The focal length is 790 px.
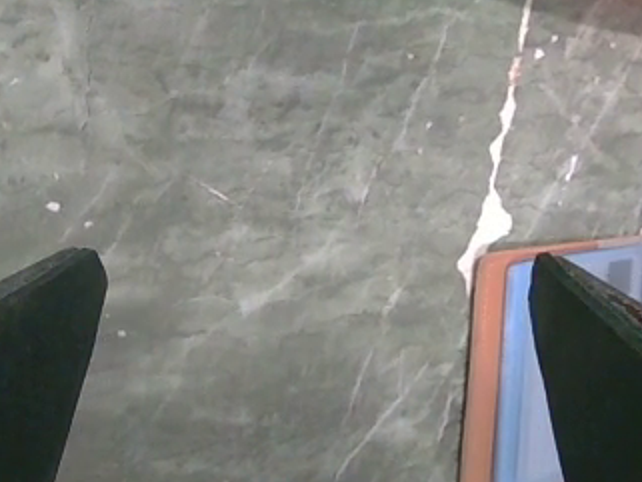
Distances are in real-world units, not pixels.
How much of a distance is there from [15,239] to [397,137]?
4.90 inches

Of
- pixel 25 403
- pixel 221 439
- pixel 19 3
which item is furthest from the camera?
pixel 221 439

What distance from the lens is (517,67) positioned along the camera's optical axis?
278 mm

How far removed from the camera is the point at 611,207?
12.28 inches

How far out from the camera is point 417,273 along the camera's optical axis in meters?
0.282

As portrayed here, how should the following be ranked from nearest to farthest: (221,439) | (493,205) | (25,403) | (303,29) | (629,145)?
(25,403)
(303,29)
(221,439)
(493,205)
(629,145)

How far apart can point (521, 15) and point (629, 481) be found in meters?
0.203

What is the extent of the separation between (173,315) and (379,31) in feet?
0.369

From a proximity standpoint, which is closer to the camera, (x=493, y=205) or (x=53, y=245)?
(x=53, y=245)

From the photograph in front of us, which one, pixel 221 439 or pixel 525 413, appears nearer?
pixel 221 439

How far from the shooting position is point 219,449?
0.266 meters

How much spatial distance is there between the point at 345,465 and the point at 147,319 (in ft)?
0.311

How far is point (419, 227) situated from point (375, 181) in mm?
25

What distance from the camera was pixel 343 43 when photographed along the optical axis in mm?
249

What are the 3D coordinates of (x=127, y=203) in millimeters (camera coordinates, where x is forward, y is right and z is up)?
(234, -57, 12)

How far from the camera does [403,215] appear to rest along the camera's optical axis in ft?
0.897

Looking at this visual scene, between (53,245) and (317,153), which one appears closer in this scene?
(53,245)

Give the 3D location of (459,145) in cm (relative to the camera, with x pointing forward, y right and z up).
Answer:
(27.6, 4.9, 3.4)

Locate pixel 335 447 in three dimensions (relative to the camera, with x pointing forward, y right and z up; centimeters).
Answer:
(28.5, 0.5, -7.3)

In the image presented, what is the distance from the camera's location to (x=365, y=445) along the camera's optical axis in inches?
11.42

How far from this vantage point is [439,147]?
0.893 ft

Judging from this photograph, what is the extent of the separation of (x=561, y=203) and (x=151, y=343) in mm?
162

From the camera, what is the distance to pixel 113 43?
0.221m
